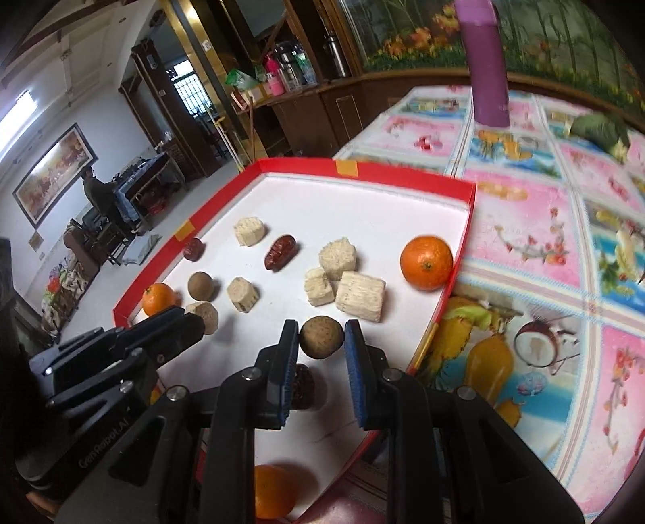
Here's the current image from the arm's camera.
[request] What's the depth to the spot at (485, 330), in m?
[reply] 0.114 meters
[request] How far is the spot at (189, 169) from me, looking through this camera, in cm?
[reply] 318.4 centimeters
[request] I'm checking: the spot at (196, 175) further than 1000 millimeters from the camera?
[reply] Yes
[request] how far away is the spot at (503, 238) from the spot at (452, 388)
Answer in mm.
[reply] 117 millimeters
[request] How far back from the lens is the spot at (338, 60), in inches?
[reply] 41.8 inches
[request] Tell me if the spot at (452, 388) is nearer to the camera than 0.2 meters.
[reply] Yes
